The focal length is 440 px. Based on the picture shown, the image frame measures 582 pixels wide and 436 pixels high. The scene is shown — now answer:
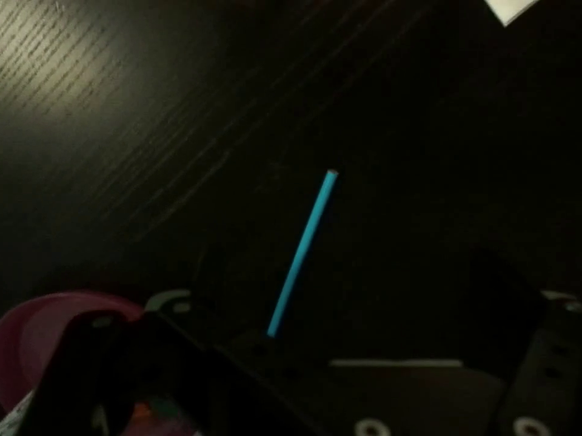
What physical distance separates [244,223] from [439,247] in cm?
13.7

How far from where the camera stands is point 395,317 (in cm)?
34.3

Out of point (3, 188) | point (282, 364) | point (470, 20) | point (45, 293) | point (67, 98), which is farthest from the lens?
point (45, 293)

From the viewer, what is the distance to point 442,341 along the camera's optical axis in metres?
0.35

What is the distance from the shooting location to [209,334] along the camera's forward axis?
4.01 inches

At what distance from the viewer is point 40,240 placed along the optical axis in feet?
1.10

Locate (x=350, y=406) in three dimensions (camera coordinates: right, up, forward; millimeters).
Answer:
(10, -31, 74)

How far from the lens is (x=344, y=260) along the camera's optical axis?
32.5 centimetres

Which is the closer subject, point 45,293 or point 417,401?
point 417,401

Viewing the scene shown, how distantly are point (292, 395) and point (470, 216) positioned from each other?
0.850 feet

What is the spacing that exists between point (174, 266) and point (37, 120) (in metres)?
0.14

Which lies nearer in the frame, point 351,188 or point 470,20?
point 470,20

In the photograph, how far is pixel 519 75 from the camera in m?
0.27

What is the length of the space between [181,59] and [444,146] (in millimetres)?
175

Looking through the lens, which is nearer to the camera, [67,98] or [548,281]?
[67,98]

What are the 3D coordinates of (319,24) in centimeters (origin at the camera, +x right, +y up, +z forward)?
(1.6, 11.4, 26.4)

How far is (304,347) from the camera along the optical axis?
359mm

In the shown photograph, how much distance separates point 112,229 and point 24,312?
0.12m

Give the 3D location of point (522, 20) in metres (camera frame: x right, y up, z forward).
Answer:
(0.129, 0.110, 0.260)

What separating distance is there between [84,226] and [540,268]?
1.079 ft

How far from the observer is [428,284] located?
0.33 meters

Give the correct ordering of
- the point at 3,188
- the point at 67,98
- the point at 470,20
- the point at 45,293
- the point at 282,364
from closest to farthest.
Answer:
the point at 282,364
the point at 470,20
the point at 67,98
the point at 3,188
the point at 45,293

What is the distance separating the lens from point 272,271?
0.33m
